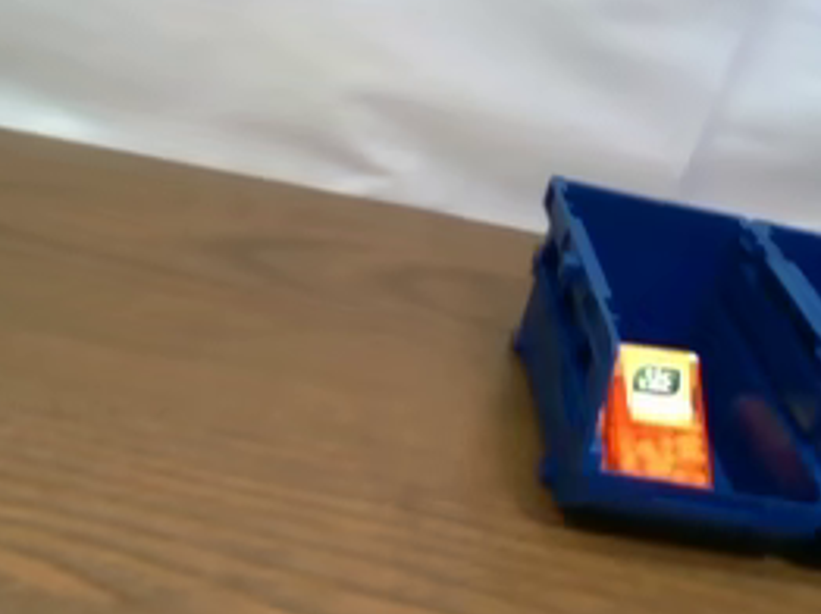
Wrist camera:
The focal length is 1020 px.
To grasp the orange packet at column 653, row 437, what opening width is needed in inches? About 1.5 inches.
